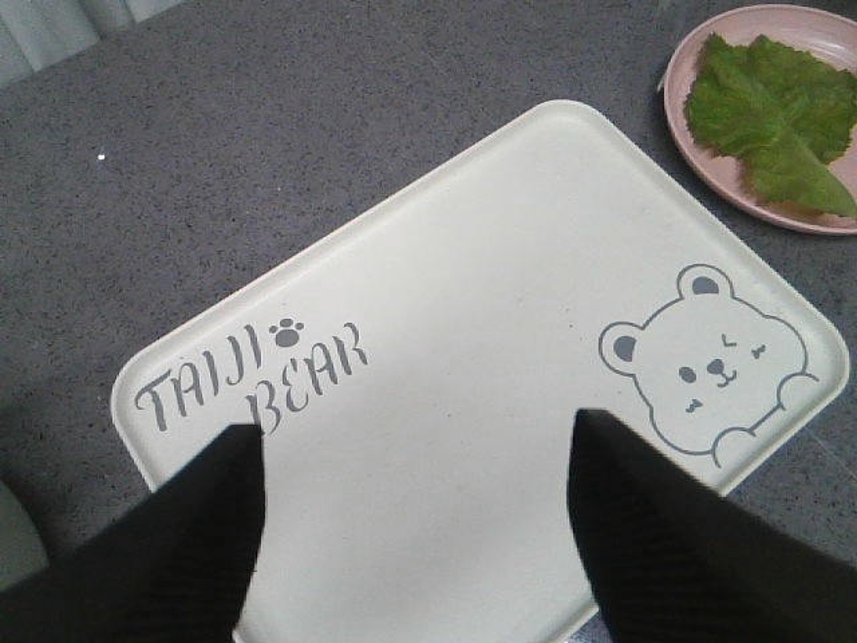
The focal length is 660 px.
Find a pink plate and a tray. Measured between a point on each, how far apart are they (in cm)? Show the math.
Pink plate: at (825, 34), depth: about 51.4 cm
Tray: at (415, 362), depth: about 40.6 cm
Difference across the image: about 40.0 cm
Depth difference = 51.4 - 40.6 = 10.8 cm
Total distance = sqrt(difference across the image^2 + depth difference^2) = sqrt(40.0^2 + 10.8^2) = 41.4 cm
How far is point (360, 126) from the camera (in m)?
0.491
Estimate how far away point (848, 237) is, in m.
0.452
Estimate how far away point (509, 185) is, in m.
0.460
